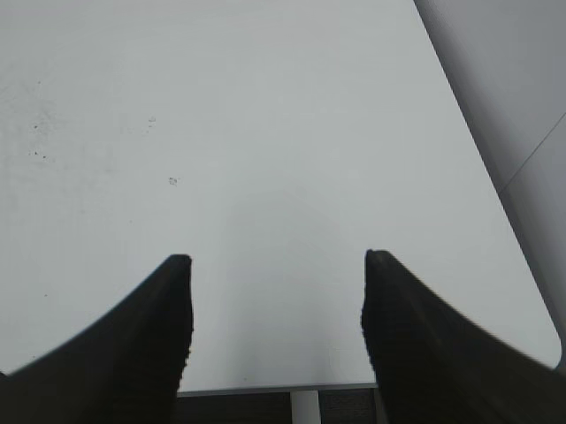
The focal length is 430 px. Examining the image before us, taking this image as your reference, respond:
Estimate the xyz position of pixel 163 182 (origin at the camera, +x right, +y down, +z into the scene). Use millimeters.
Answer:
(-113, -12, 401)

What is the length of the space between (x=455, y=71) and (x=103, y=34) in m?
0.437

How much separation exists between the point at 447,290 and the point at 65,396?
0.348 metres

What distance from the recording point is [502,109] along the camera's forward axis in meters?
0.483

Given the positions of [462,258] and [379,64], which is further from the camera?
[379,64]

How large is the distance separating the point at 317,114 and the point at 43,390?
429 mm

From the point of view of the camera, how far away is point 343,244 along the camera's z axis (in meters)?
0.379

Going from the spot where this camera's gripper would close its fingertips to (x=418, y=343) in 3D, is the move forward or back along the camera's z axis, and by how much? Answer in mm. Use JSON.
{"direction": "back", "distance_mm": 39}

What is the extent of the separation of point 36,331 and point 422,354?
1.046 feet

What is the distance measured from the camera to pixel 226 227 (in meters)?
0.379

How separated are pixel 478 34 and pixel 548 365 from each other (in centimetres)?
37.3

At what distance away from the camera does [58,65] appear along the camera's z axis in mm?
480

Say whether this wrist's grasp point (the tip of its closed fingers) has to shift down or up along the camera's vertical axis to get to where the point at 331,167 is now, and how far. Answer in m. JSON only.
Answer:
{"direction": "up", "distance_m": 0.054}

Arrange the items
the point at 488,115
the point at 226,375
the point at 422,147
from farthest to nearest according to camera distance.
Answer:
the point at 488,115 → the point at 422,147 → the point at 226,375

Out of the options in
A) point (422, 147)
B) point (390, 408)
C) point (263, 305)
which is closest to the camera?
point (390, 408)

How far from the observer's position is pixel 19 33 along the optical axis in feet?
1.659

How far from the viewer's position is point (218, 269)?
1.167ft

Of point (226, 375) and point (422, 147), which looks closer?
point (226, 375)

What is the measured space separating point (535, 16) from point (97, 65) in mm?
459

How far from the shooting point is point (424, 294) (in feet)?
0.310

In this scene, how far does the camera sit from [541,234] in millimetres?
429

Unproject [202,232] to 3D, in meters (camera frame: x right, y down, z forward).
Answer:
(-0.071, 0.032, 0.374)

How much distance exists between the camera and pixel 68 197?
15.10 inches

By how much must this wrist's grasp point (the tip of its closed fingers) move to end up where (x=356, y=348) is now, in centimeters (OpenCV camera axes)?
(5.5, 9.0, 20.8)

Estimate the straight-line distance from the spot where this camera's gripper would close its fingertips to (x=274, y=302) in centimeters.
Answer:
23.0

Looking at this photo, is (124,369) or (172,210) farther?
(172,210)

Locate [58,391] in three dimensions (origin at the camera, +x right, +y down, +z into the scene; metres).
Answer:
(-0.032, 0.028, 0.062)
